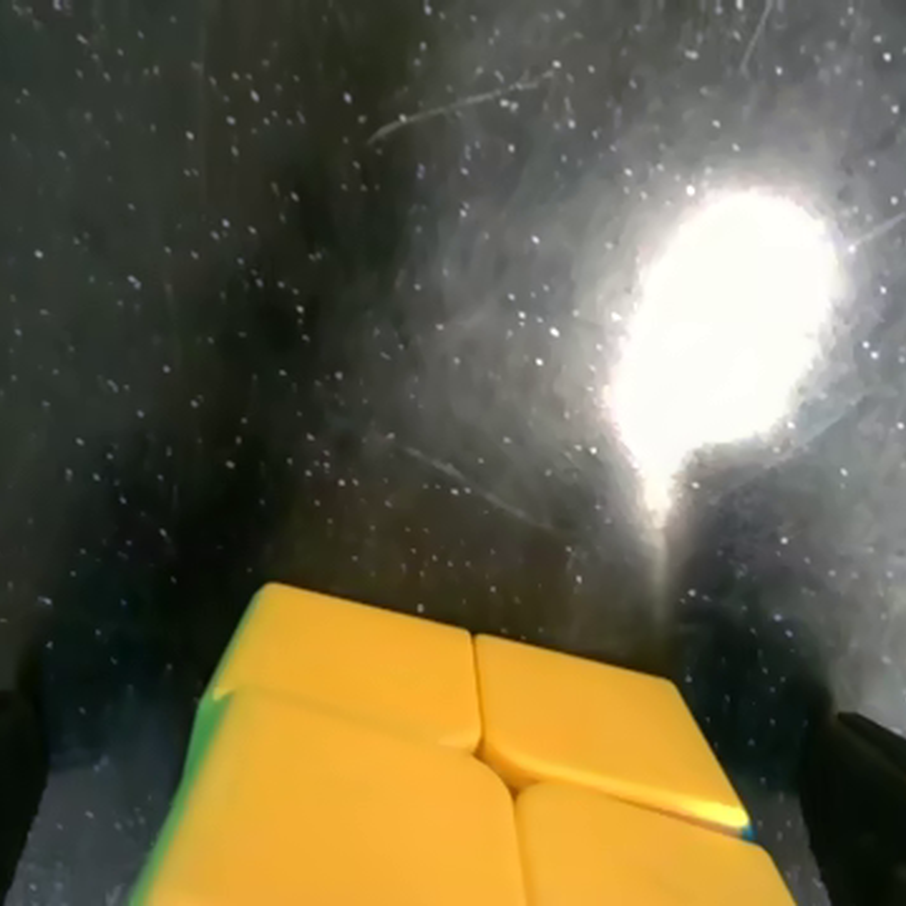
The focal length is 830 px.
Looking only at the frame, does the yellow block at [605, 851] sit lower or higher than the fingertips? Lower
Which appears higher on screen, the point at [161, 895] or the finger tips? The finger tips
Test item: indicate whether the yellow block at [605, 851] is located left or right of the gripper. Right
